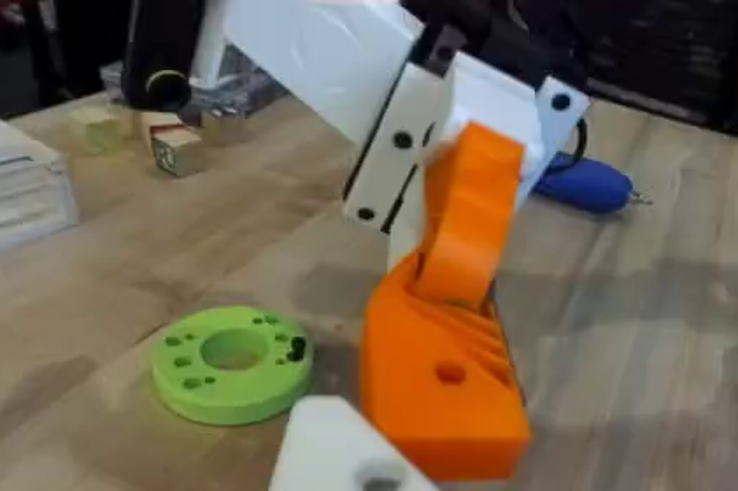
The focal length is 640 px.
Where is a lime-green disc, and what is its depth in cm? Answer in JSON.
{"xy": [232, 353], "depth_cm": 38.9}
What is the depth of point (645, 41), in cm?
157.5
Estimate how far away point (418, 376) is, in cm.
13.1
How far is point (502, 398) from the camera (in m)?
0.129
